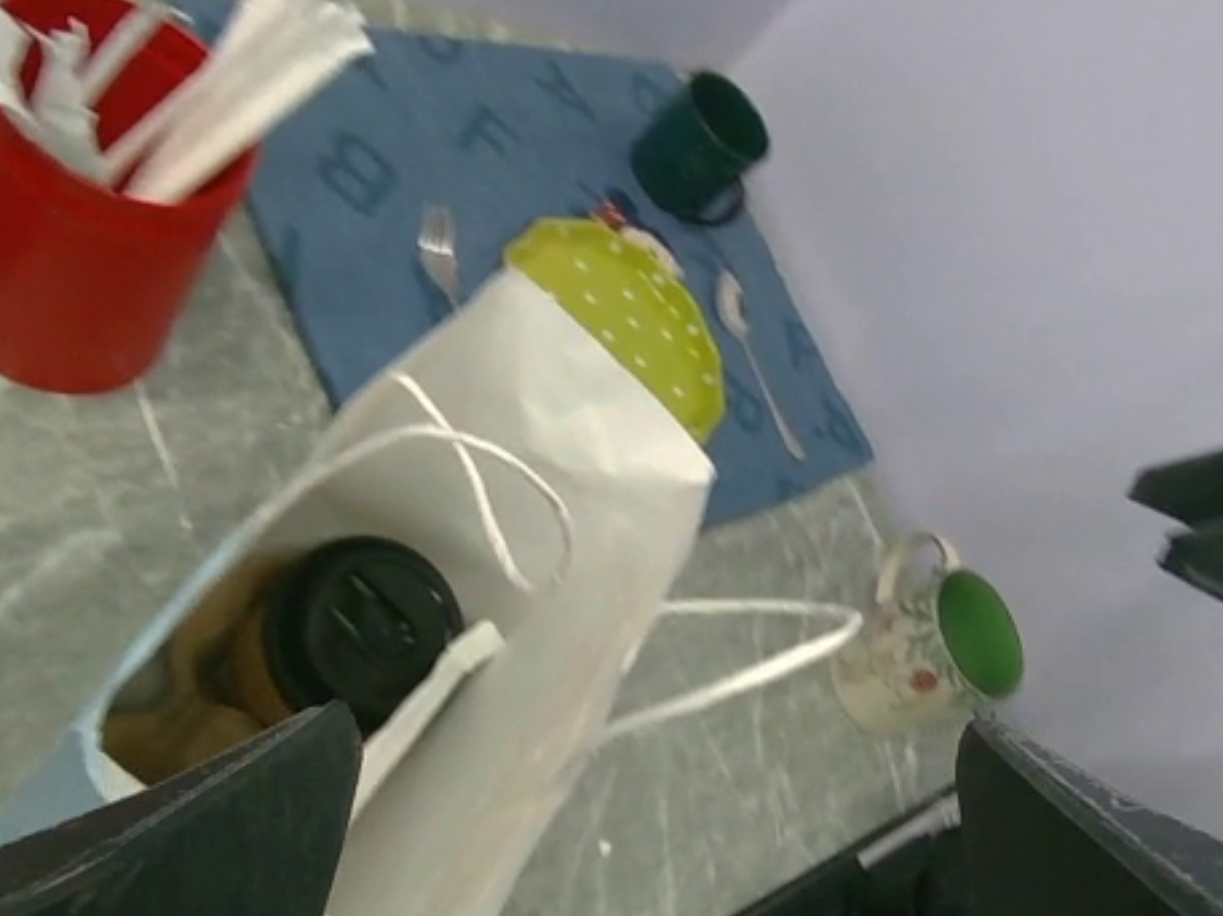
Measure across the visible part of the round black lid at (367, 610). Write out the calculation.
Physical size ≈ 8.2 cm
Edge pixels: (288, 700), (416, 556)
Size in pixels = √((416 − 288)² + (700 − 556)²) = 193 px
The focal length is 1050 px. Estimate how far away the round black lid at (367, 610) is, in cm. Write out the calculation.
Distance from the camera = focal length × physical size / size in pixels = 1050 × 8.2 / 193 = 44.6 cm
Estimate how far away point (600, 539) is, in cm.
41.7
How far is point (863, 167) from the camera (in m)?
0.95
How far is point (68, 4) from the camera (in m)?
0.42
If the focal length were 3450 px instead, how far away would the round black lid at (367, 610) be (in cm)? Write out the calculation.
Distance from the camera = focal length × physical size / size in pixels = 3450 × 8.2 / 193 = 146.6 cm
